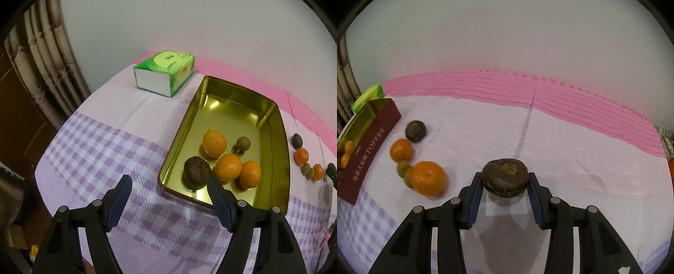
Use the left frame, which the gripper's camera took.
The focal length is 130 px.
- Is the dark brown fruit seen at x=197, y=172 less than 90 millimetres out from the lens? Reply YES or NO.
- NO
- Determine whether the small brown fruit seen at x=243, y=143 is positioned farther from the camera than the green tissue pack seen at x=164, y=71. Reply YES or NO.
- NO
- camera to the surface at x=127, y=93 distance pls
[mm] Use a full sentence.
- The range from the camera to the surface at x=127, y=93 is 280 millimetres.
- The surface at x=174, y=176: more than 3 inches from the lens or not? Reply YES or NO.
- YES
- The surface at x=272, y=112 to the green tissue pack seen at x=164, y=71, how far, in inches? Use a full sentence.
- The segment joining the surface at x=272, y=112 and the green tissue pack seen at x=164, y=71 has a length of 9.7 inches.
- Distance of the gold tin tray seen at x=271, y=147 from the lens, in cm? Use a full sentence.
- The gold tin tray seen at x=271, y=147 has a depth from the camera of 19.5 centimetres.
